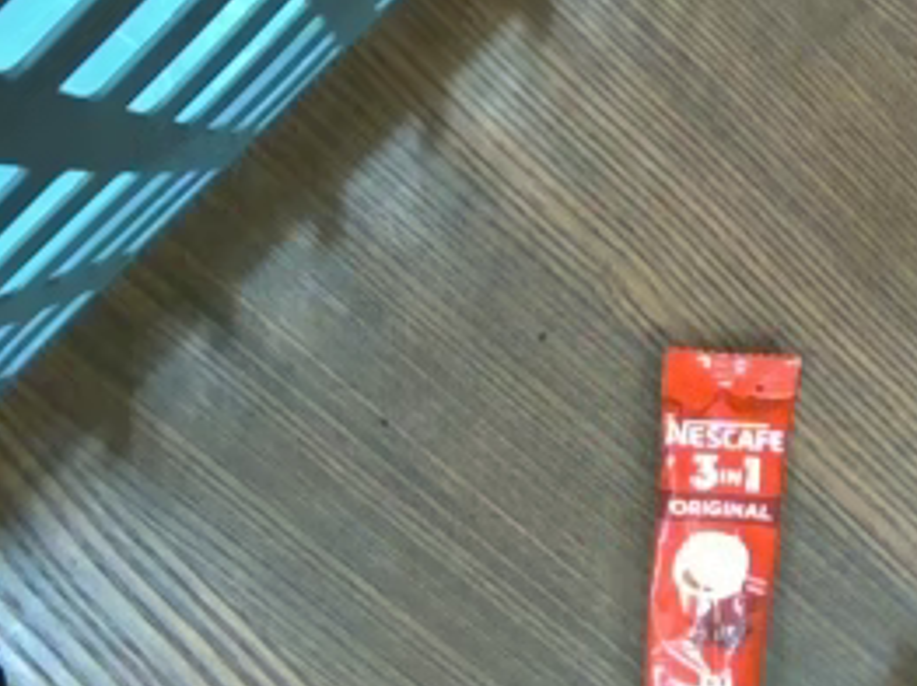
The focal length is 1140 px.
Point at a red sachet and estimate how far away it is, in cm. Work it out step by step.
Location: (729, 390)
Endpoints: (648, 627), (766, 642)
Size in the image = √((766 - 648)² + (642 - 627)²) = 119 px
Physical size ≈ 3.0 cm
Distance from the camera = focal length · physical size / size in the image = 1140 · 3.0 / 119 = 28.7 cm
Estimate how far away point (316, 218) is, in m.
0.287
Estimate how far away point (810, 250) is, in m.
0.293
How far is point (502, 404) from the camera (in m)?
0.290
